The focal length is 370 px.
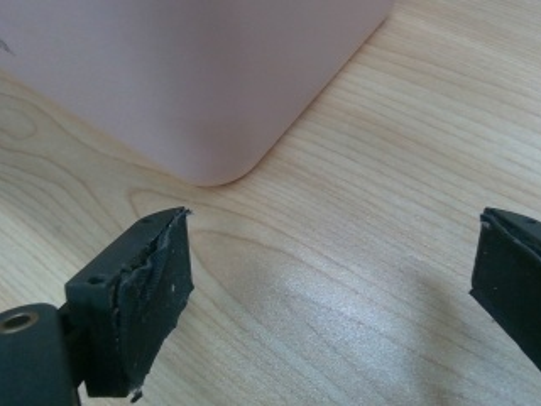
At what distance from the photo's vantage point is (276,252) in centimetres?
12.2

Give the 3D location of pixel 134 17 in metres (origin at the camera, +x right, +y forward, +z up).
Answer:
(-0.025, 0.069, 0.034)

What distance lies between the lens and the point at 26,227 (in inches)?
5.32

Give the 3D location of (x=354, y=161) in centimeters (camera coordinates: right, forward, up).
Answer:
(3.2, 13.8, 1.6)

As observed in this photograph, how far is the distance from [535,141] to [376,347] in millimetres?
103

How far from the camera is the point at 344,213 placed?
12.7cm

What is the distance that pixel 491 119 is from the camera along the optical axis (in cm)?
14.3

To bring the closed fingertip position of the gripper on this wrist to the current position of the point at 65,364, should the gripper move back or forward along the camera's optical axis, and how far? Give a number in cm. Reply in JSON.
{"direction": "back", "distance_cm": 5.9}

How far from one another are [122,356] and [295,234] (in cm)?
7.2

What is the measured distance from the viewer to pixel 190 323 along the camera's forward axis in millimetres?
114

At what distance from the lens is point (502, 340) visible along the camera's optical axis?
0.103 m

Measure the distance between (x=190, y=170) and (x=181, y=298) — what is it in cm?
5.0

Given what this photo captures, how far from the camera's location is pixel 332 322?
0.110 meters

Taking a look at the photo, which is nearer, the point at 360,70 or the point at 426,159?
the point at 426,159

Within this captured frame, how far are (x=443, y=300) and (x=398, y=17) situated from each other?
0.141 meters

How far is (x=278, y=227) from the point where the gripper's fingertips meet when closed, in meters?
0.022

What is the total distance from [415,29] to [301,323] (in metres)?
0.149

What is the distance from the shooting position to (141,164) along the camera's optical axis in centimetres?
14.5

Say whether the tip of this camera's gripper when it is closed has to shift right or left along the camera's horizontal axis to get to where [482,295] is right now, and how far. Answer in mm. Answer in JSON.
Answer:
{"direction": "right", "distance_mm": 34}

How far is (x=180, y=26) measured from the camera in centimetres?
7.0

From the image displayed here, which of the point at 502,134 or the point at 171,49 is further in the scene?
the point at 502,134

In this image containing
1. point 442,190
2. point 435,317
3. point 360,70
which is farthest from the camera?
point 360,70

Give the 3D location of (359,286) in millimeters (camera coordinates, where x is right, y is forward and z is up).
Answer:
(28, 114, -27)

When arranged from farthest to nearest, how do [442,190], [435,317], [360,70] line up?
[360,70]
[442,190]
[435,317]

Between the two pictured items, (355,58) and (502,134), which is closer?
(502,134)

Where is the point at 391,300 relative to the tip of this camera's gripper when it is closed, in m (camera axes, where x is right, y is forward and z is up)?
(0.020, 0.000, -0.024)

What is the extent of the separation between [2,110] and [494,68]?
215 millimetres
